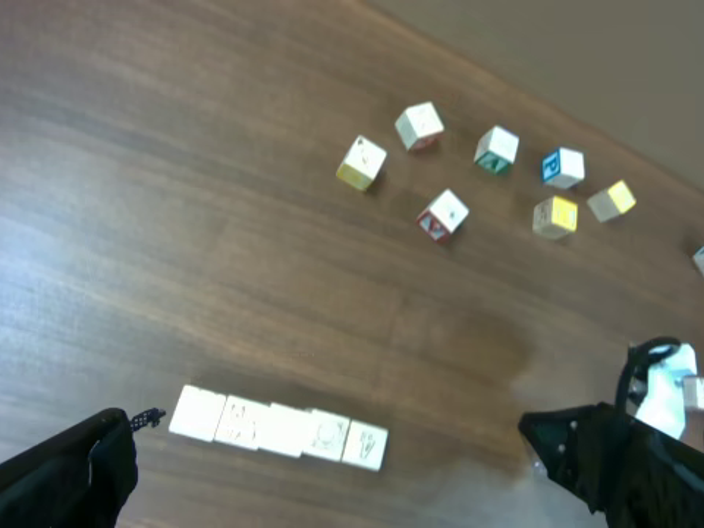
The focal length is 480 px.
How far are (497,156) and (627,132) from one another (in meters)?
0.205

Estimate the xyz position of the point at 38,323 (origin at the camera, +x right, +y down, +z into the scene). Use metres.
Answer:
(-0.214, 0.041, 0.330)

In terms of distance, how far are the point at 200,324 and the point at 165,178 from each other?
121 mm

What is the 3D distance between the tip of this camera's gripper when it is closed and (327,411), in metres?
0.291

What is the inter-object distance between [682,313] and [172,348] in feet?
1.749

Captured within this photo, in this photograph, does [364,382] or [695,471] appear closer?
[695,471]

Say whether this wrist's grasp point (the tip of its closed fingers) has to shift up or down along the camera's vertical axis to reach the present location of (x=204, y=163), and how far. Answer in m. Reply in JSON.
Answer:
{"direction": "up", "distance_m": 0.116}

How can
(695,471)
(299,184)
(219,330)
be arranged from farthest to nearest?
(299,184) > (219,330) > (695,471)

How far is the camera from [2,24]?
37.5 cm

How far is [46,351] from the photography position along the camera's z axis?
1.072 feet

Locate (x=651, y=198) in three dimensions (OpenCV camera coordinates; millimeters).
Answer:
(359, -78, 553)

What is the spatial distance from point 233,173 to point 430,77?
0.236 metres

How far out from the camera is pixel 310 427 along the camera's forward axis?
1.108 ft

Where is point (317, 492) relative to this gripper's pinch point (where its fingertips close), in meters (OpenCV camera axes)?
(-0.028, 0.137, 0.261)

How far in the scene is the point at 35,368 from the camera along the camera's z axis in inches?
12.70

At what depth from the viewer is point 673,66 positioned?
0.454 meters

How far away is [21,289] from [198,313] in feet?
0.385

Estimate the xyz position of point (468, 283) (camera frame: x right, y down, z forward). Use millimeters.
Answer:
(109, 19, 443)

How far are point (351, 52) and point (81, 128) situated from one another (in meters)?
0.253

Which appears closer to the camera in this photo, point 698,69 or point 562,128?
point 698,69

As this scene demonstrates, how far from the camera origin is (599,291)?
49.1 centimetres

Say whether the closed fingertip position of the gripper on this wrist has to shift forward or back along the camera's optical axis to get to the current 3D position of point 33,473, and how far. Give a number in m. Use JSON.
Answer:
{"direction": "back", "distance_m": 0.026}

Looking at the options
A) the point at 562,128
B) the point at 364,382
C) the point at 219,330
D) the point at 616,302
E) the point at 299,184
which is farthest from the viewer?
the point at 562,128

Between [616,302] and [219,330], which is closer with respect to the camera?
[219,330]

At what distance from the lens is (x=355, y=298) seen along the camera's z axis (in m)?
0.405

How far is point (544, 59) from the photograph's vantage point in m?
0.491

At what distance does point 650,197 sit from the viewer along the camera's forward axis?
0.554 metres
